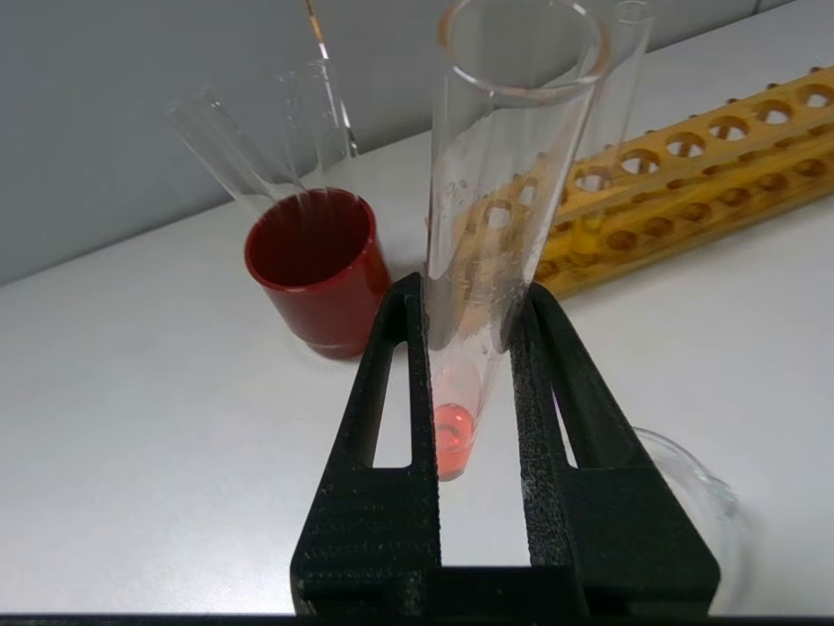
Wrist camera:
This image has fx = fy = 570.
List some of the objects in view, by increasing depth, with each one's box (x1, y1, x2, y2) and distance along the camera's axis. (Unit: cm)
clear glass petri dish: [634, 427, 746, 615], 30.4 cm
red cup: [244, 188, 390, 359], 38.2 cm

